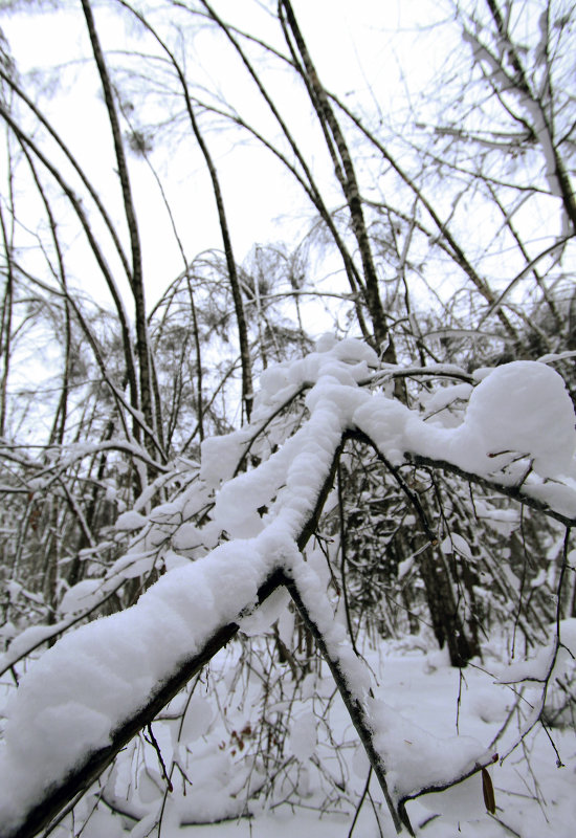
| the clump of snow at <420, 752> depth | 544 millimeters |
| the point at <93, 686>/the point at <206, 621> farther from lens | the point at <206, 621> |
| lens-to-point at <60, 668> distance | 449 millimeters |
